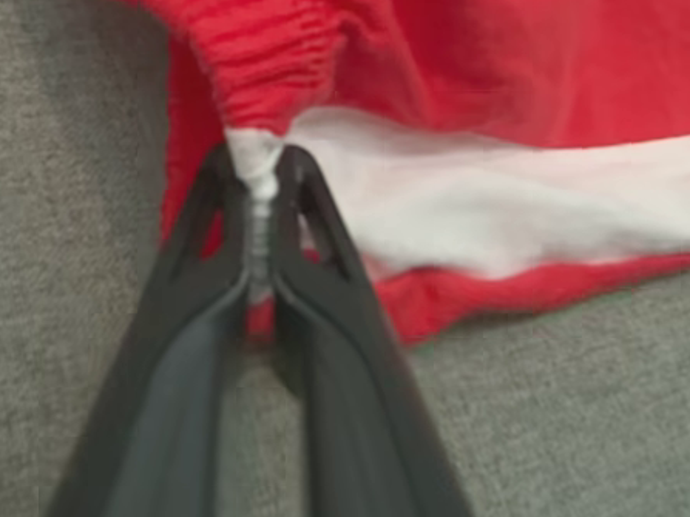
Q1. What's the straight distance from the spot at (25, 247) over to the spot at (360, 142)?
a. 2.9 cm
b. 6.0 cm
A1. b.

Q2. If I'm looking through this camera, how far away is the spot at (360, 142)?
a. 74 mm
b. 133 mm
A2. b.

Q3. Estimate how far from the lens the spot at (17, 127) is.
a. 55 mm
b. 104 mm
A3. b.

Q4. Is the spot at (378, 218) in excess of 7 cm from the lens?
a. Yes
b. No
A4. a.

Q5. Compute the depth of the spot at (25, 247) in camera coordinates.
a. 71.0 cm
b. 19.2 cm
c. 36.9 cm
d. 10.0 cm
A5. d.

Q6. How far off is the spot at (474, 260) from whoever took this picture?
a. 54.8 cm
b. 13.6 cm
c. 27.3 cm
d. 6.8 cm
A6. b.

